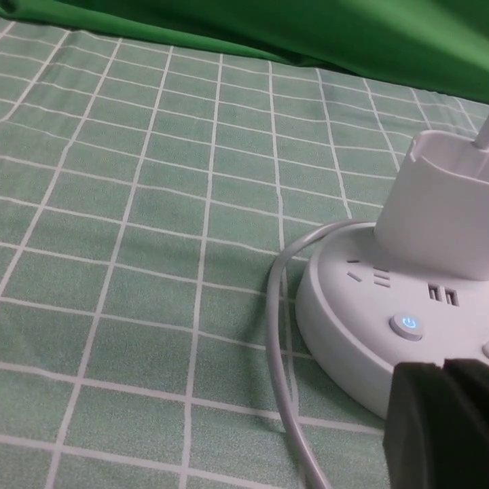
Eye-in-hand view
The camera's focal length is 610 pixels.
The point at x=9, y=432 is 0.0 cm above the tabletop.
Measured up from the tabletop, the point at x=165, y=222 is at 0.0 cm.
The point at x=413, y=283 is 3.1 cm above the tabletop.
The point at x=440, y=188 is 7.6 cm above the tabletop.
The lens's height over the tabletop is 21.6 cm.
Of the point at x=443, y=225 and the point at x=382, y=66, the point at x=382, y=66 is lower.
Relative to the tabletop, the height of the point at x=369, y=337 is 2.9 cm.
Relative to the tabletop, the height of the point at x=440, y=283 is 3.1 cm.
